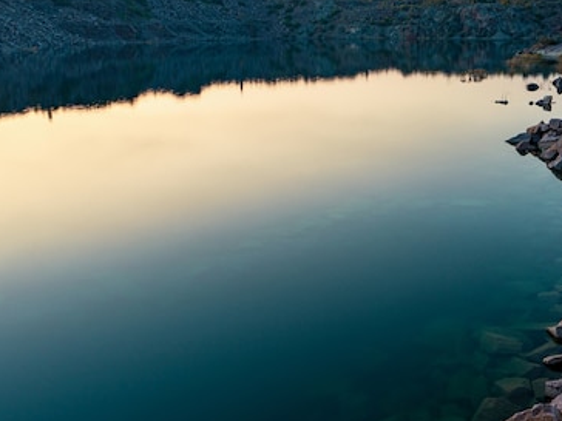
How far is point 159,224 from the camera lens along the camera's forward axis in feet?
68.5

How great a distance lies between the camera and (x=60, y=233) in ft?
67.3

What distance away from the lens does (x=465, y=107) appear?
43.3m

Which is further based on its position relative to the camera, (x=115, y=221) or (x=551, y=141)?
(x=551, y=141)

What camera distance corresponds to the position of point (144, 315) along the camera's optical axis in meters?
14.2

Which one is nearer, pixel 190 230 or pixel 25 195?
pixel 190 230

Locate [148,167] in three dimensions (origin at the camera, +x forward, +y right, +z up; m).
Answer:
(29.72, -5.52, 1.81)

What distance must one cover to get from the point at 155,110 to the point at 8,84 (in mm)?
21015

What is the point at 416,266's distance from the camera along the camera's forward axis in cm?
1608

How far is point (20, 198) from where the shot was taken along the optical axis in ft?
83.1

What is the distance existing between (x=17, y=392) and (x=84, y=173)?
18275mm

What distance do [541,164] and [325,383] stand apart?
19090 millimetres

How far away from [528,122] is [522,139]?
6.22 meters

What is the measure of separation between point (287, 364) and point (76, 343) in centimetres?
414

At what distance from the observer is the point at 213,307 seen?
47.3 ft

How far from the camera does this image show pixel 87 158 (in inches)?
1272

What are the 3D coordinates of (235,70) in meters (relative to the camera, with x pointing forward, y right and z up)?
(74.72, -4.79, 14.92)

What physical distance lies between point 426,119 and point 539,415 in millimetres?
33653

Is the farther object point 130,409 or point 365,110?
point 365,110

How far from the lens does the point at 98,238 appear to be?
65.2ft

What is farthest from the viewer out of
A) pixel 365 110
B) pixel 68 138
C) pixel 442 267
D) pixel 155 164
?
pixel 365 110

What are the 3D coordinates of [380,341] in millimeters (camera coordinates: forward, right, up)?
(12360, 1783, -2349)

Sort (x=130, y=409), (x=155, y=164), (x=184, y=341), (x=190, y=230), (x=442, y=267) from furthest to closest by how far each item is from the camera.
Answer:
(x=155, y=164) → (x=190, y=230) → (x=442, y=267) → (x=184, y=341) → (x=130, y=409)
